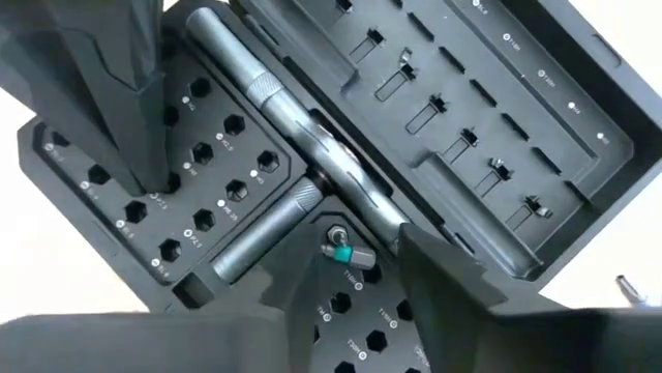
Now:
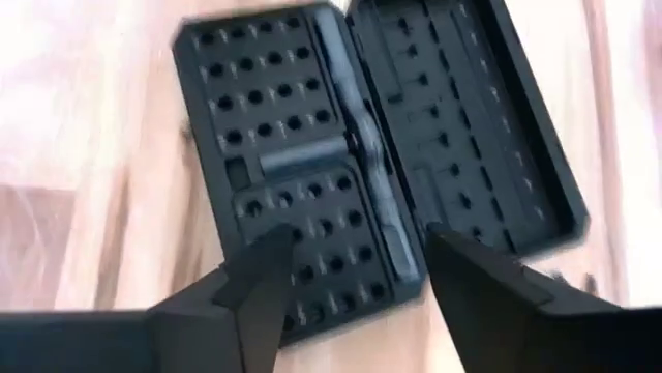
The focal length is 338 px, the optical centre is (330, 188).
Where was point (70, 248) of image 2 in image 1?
out of view
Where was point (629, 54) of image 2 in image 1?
out of view
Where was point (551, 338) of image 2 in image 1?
on the gripper
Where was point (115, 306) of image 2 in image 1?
out of view
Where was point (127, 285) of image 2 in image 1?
hidden
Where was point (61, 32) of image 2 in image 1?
out of view
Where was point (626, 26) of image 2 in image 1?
out of view
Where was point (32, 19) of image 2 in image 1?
out of view
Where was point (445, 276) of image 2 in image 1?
on the gripper
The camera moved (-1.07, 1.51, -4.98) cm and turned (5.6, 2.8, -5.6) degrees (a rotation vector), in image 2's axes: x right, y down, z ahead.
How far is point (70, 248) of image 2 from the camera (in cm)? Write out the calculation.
In image 1: out of view, so can't triangulate
Estimated depth: about 15.7 cm
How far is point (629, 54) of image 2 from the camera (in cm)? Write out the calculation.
In image 1: out of view, so can't triangulate
Estimated depth: about 22.2 cm
